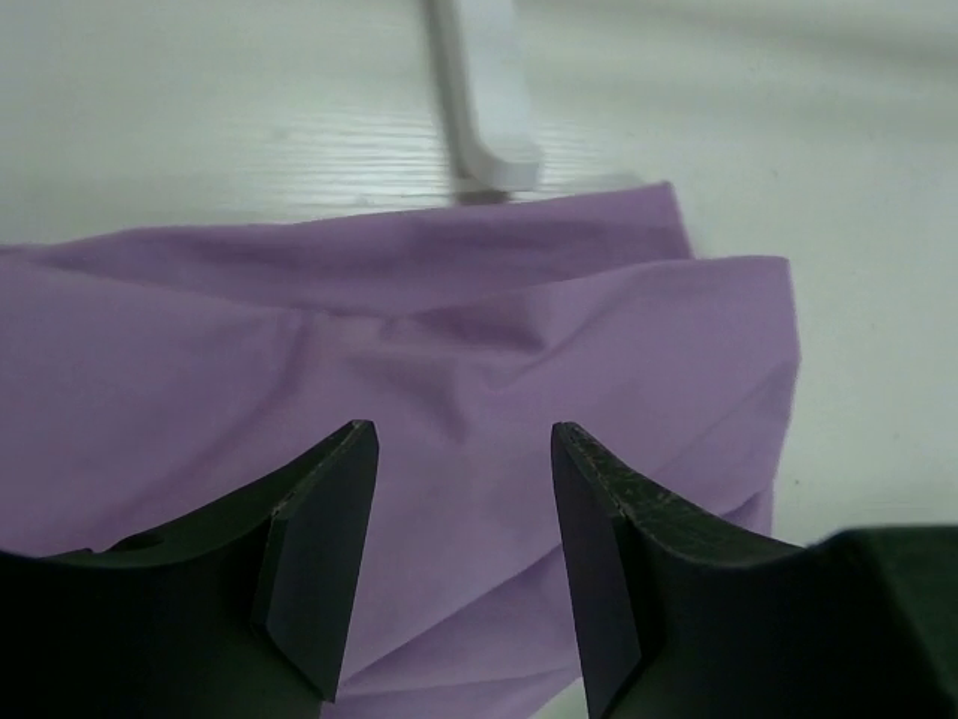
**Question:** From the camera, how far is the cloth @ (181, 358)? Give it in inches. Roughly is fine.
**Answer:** 8 in.

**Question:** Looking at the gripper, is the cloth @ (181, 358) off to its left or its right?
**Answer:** Left.

